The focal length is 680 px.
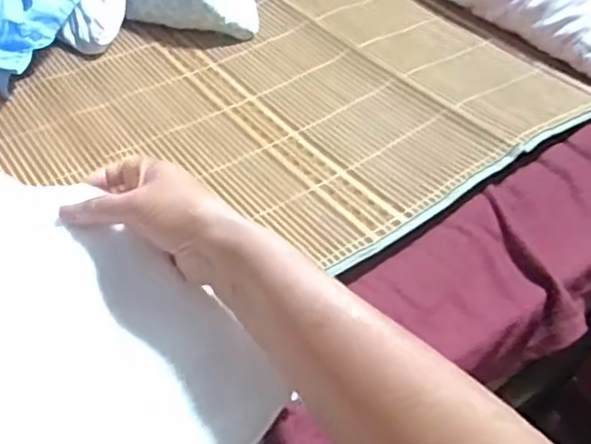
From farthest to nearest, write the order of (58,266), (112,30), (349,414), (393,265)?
(112,30)
(393,265)
(58,266)
(349,414)

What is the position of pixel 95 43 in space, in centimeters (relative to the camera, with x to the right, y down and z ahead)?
(-21.8, -19.6, 71.7)

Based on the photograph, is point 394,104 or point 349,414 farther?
point 394,104

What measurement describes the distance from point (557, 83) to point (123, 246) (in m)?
0.514

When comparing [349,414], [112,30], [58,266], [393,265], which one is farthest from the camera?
[112,30]

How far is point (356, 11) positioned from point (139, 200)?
0.487 m

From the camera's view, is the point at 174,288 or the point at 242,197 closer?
the point at 174,288

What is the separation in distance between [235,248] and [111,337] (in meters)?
0.106

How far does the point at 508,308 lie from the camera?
1.900 feet

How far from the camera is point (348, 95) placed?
0.719 meters

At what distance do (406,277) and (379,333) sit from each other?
0.591ft

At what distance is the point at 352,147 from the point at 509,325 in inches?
8.22

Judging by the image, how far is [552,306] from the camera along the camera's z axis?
59.6cm

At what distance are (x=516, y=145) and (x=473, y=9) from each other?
10.39 inches

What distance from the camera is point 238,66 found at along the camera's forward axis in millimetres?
746

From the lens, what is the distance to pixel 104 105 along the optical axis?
0.673 meters

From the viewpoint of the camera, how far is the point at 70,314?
0.445 m

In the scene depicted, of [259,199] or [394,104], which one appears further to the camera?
[394,104]

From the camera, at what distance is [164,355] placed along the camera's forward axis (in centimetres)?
45.8

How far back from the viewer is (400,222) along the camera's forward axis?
1.941ft

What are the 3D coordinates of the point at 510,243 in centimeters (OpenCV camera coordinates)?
(17.9, 1.7, 61.2)

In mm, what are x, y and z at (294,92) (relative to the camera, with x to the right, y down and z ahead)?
(-2, -137, 721)

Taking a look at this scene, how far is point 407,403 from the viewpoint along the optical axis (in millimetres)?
384
